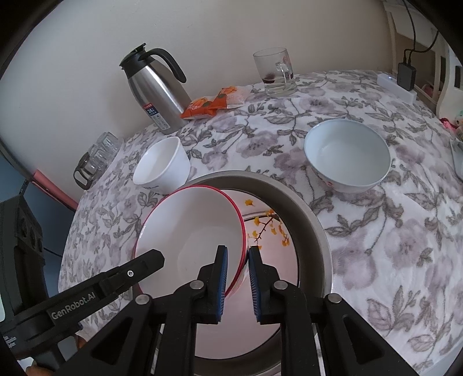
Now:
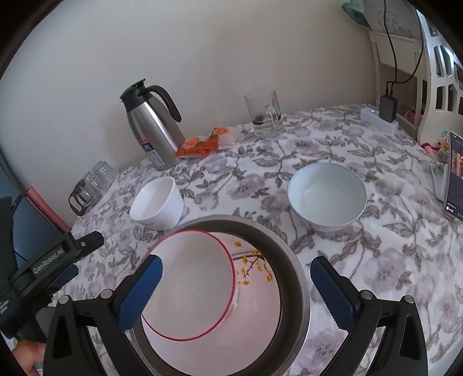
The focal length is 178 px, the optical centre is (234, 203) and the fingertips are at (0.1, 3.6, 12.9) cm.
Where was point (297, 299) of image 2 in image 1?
[318, 267]
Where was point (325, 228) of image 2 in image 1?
[347, 188]
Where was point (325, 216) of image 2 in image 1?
[346, 175]
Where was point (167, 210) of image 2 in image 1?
[172, 171]
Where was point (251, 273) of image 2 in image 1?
[264, 236]
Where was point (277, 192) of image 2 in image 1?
[292, 150]
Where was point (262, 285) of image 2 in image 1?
[277, 251]
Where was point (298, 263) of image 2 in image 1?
[318, 223]
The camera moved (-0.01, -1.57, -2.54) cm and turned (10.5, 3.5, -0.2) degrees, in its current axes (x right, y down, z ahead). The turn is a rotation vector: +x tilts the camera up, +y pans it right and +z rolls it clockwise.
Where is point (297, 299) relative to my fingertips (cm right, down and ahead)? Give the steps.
In image 1: (318, 267)
Lens distortion: large, but it has little effect on this depth
Corrected for the turn = (318, 267) rotated by (-10.5, -3.5, 0.2) degrees = (311, 305)
Parallax in x = 311 - 297 = 14 px
Pixels from centre = 311 - 234 = 77 px
Depth = (focal length · move right - pixels from centre · move ahead) / parallax = (178 · (-0.01) - 77 · (-2.54)) / 14 = (-1.78 - (-195.58)) / 14 = 193.8 / 14 = 13.8 cm
Right of the camera ≈ 5.8 cm
Down from the camera ≈ 8.7 cm
Offset = (right, down, depth) - fingertips = (5.8, 8.7, 13.8) - (0.1, 3.6, 12.9) = (5.7, 5.1, 0.9) cm
Is that point where the fingertips would close? no
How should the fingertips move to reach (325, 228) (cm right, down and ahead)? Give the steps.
In image 1: (347, 188)
Lens distortion: too large to triangulate
Depth by eye ≈ 19.0 cm
Right of the camera ≈ 10.8 cm
Down from the camera ≈ 2.9 cm
Offset = (right, down, depth) - fingertips = (10.8, 2.9, 19.0) - (0.1, 3.6, 12.9) = (10.7, -0.7, 6.1) cm
Is that point where the fingertips would close? no
